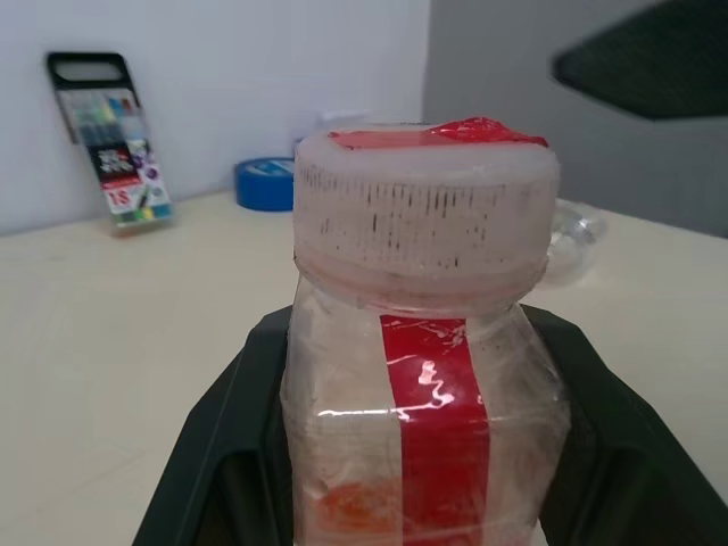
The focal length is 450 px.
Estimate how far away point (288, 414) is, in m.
0.061
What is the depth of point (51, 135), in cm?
48.2
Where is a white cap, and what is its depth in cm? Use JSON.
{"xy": [430, 230], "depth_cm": 5.7}
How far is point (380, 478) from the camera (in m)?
0.061
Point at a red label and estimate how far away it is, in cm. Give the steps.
Position in the image: (440, 408)
Edges: (402, 433), (487, 425)
Size in the image = √((487 − 402)² + (433 − 425)²) = 85 px
True size ≈ 1.1 cm
Depth = focal length × true size / size in the image = 450 × 1.1 / 85 = 5.8 cm
